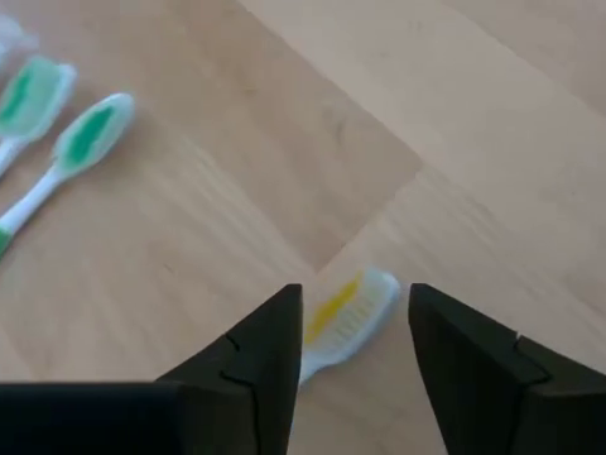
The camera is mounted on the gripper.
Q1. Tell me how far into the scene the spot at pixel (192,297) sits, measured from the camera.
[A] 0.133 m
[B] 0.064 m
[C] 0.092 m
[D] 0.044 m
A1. [A]

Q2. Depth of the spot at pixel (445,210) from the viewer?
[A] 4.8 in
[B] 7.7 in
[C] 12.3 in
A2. [A]

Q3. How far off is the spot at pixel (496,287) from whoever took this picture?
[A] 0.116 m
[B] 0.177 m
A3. [A]

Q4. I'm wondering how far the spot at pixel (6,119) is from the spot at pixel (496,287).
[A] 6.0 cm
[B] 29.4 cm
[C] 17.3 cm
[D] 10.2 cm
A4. [C]

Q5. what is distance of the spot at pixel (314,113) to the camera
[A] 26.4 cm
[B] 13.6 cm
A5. [B]

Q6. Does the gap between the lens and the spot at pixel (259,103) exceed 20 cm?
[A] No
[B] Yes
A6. [A]

